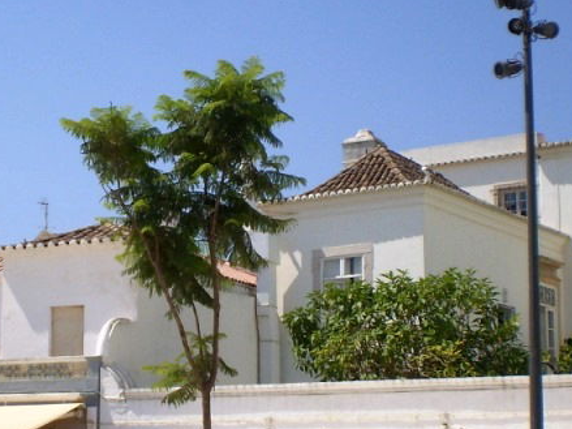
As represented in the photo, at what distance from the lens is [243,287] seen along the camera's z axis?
1135 inches

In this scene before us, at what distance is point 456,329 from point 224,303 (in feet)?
17.5

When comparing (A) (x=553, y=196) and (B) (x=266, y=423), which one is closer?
(B) (x=266, y=423)

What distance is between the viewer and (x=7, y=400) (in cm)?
2400

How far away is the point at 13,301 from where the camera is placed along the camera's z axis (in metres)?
26.8

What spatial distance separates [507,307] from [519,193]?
6.30 m

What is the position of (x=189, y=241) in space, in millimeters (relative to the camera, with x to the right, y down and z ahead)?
(-830, 236, 11163)

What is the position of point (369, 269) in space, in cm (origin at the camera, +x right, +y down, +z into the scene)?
(178, 118, 2796)

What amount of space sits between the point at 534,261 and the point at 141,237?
763 centimetres

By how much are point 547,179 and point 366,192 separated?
8.35m

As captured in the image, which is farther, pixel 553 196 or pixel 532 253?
pixel 553 196

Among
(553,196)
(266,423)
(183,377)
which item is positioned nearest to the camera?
(183,377)

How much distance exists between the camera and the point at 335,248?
28.6m

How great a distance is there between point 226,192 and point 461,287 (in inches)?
579

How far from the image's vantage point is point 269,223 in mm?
11210

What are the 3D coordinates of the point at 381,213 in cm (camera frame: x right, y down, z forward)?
(203, -2, 2806)

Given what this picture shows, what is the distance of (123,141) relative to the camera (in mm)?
10923

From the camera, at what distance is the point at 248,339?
2882 cm

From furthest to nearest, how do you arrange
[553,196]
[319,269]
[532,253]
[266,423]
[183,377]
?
[553,196]
[319,269]
[266,423]
[532,253]
[183,377]

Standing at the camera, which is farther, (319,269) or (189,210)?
(319,269)

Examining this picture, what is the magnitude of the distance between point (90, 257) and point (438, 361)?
288 inches

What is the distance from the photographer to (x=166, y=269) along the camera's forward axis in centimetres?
1129

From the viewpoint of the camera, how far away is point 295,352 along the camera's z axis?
90.4 feet
